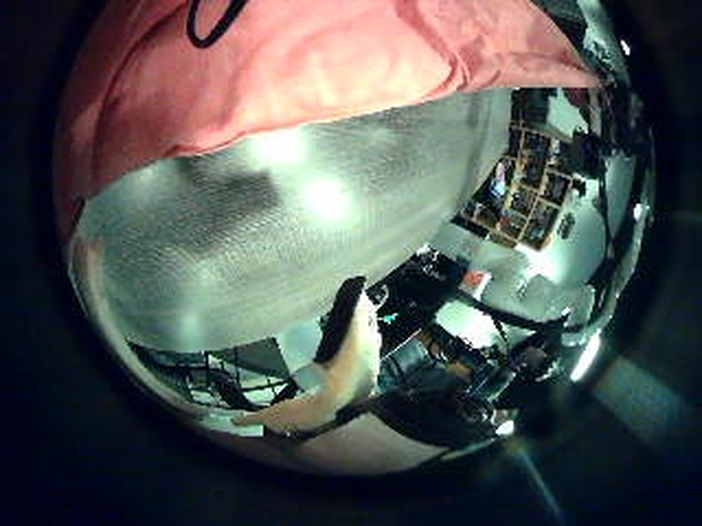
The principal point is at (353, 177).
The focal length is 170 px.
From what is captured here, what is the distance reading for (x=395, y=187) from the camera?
0.179 metres

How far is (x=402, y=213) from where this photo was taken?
0.204 m

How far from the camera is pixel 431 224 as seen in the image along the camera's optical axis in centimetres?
27.0

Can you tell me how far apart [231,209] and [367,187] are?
11.3 centimetres

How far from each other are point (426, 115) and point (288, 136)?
153 mm

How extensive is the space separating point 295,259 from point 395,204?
4.84 inches

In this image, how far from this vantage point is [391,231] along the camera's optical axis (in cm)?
20.2

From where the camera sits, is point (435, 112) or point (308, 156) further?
point (435, 112)

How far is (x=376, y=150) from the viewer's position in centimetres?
14.8

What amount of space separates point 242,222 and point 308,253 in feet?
0.214

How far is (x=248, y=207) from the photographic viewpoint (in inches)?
3.94

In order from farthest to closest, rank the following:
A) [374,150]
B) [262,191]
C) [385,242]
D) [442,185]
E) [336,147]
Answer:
[442,185], [385,242], [374,150], [336,147], [262,191]

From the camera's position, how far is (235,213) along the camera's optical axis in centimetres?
9.5

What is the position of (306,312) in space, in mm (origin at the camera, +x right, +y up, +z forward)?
(-59, -167, 163)

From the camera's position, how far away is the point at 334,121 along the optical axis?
11.8 centimetres

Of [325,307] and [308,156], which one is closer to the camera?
[308,156]

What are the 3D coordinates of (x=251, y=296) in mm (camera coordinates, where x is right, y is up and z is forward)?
(-96, -112, 117)

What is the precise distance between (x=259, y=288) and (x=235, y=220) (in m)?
0.076

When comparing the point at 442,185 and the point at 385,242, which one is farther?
the point at 442,185

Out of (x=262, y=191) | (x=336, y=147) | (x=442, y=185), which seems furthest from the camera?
(x=442, y=185)

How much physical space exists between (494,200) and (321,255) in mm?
1866

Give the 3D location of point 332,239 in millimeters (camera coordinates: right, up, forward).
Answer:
(-20, -59, 150)

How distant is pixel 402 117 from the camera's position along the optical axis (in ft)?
0.506
